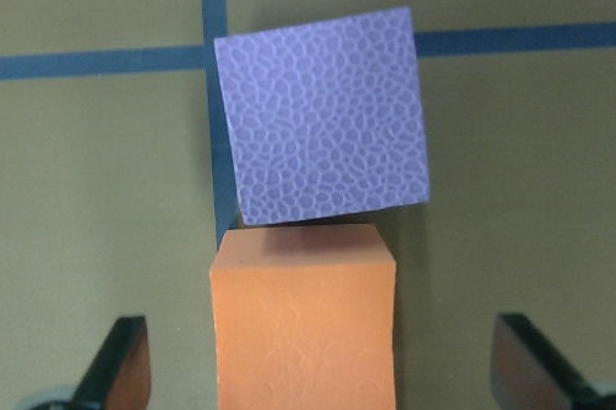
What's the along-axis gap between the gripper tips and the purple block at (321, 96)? 2.8 cm
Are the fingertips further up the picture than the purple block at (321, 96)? nope
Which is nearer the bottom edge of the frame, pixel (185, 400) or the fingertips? pixel (185, 400)
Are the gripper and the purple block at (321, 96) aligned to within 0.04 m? nope
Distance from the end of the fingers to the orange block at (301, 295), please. 2.9 cm
